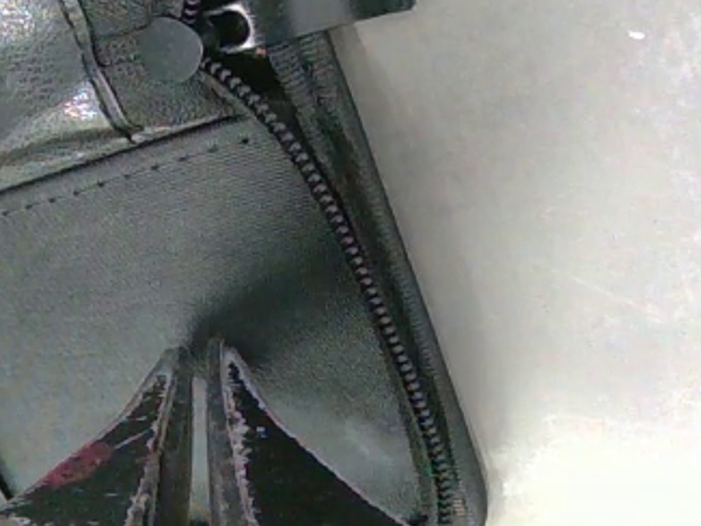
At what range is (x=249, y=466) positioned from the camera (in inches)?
3.64

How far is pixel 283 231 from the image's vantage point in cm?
13.3

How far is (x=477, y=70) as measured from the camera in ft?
0.40

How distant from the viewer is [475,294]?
138 millimetres

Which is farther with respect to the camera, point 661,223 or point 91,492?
point 661,223

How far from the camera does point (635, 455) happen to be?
144mm

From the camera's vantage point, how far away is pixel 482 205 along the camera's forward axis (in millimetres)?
131

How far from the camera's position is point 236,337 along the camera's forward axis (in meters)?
0.14

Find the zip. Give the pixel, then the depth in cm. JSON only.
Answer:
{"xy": [277, 126], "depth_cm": 11.7}

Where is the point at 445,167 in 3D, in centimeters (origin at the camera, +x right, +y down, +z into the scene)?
(1.4, -1.4, 13.0)

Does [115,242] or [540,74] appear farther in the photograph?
[115,242]

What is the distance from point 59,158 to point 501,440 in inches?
3.50

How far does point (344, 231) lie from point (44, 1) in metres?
0.06

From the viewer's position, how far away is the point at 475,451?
5.95 inches

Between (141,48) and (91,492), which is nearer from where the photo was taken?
(91,492)

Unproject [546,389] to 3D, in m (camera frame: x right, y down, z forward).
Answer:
(0.031, 0.020, 0.142)

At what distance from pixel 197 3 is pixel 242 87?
1.3cm

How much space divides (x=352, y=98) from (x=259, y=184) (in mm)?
19
